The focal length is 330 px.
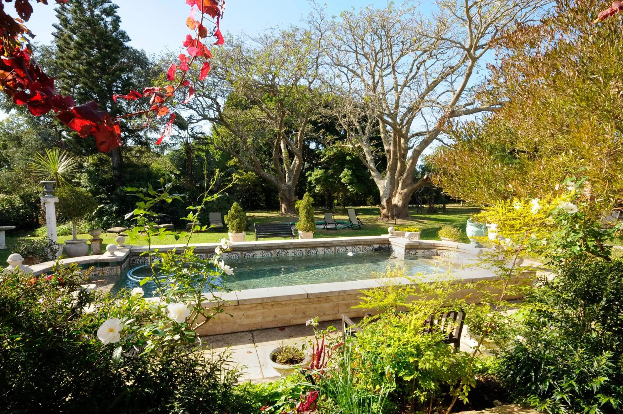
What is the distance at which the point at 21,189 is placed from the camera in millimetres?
15648

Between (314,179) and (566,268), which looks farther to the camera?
(314,179)

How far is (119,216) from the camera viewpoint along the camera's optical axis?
16.0 meters

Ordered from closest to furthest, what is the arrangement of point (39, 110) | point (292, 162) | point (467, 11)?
point (39, 110) → point (467, 11) → point (292, 162)

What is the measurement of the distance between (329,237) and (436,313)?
10619 mm

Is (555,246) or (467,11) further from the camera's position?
(467,11)

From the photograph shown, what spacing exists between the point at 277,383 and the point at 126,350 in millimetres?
1355

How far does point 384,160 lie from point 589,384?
26180 millimetres

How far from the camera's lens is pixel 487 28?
11.7m

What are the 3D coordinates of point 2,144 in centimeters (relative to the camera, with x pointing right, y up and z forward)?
(-1886, 381, 1991)

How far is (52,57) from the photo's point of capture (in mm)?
20203

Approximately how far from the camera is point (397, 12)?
513 inches

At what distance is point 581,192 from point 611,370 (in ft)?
4.96

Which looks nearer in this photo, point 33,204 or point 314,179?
point 33,204

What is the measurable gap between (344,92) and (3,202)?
16.0 metres

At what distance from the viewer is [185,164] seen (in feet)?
59.2

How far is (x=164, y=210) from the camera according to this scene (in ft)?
54.3

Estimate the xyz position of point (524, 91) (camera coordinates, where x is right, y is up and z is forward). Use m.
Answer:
(2.92, 1.58, 4.47)

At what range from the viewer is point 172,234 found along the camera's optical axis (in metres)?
2.06

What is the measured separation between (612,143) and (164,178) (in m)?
4.28

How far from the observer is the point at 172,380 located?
1.77m

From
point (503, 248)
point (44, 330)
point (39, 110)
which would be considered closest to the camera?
point (39, 110)

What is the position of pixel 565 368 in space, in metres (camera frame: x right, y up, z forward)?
(1.78, -1.13, 2.29)
